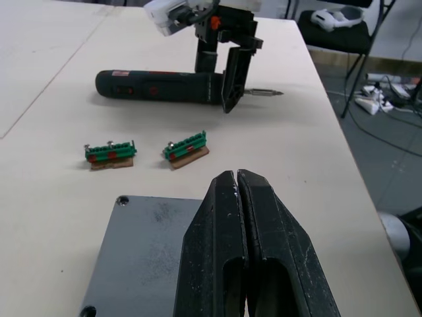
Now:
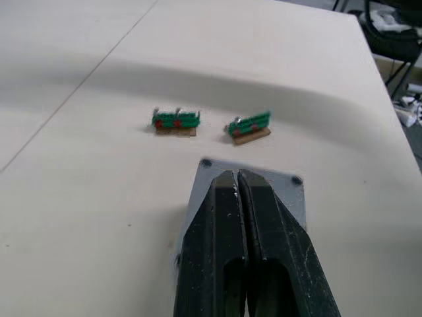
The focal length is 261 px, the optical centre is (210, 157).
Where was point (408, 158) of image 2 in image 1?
[348, 158]
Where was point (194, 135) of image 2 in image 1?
[131, 164]
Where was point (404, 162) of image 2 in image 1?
[345, 162]
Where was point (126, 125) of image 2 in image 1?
[60, 164]
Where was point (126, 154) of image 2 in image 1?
[59, 195]
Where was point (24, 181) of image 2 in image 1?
out of view
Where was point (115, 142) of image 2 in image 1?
[47, 184]
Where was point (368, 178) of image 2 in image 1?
[308, 185]
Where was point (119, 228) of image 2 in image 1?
[46, 280]
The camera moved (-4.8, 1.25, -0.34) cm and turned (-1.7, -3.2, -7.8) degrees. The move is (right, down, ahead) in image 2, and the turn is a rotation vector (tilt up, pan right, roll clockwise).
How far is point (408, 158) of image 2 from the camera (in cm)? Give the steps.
Match in image 1: (348, 158)
Lens distortion: small
Corrected for the turn = (348, 158) rotated by (1.7, 3.2, 7.8) degrees = (366, 171)
Parallax in x = 366 - 408 = -42 px
Pixels from centre = 366 - 210 = 156 px
Depth = (focal length · move right - pixels from centre · move ahead) / parallax = (261 · (-4.8) - 156 · (-0.34)) / (-42) = (-1252.8 - (-53.04)) / (-42) = -1199.76 / (-42) = 28.6 cm
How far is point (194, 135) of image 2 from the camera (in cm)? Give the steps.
Match in image 1: (131, 164)
Lens distortion: small
Corrected for the turn = (131, 164) rotated by (1.7, 3.2, 7.8) degrees = (147, 147)
Parallax in x = 147 - 194 = -47 px
Pixels from centre = 147 - 210 = -63 px
Depth = (focal length · move right - pixels from centre · move ahead) / parallax = (261 · (-4.8) - (-63) · (-0.34)) / (-47) = (-1252.8 - 21.42) / (-47) = -1274.22 / (-47) = 27.1 cm
